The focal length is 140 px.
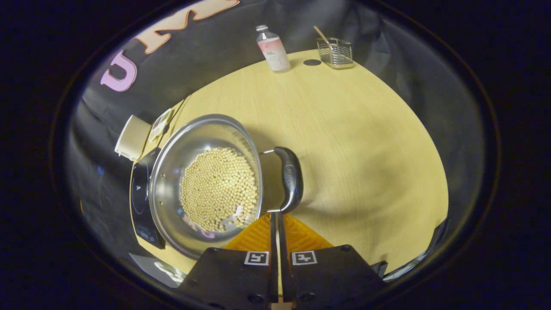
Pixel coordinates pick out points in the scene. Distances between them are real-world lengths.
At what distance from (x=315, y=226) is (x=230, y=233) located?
0.136 m

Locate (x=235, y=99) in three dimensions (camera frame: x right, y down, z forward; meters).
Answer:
(-0.108, -0.181, 0.330)

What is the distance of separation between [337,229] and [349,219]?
23 mm

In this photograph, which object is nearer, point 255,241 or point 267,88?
point 255,241

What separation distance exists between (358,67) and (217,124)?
402mm

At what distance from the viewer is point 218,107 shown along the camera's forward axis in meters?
0.342

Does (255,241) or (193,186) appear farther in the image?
(193,186)

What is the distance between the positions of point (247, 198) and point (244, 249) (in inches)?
5.41

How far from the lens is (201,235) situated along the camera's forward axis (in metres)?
0.196

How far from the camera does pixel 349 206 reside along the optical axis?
16.2 cm

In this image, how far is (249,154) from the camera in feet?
0.757

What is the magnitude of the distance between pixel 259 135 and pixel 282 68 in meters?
0.243

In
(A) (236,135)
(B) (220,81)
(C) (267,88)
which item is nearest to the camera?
(A) (236,135)

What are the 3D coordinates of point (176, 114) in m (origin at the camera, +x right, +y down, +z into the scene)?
(-0.418, -0.209, 0.442)

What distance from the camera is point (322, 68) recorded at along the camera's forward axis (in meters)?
0.286

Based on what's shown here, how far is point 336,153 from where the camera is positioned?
7.76 inches

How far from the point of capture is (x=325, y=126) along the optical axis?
22.0cm

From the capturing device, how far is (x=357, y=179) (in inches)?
6.77

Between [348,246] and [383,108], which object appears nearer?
[348,246]

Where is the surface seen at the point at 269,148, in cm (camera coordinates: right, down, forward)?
(-1.1, -2.0, 23.7)

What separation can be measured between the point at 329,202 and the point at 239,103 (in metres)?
0.317

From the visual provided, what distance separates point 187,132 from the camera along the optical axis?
234 mm

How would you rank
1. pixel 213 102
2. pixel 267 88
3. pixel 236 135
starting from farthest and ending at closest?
pixel 213 102
pixel 267 88
pixel 236 135
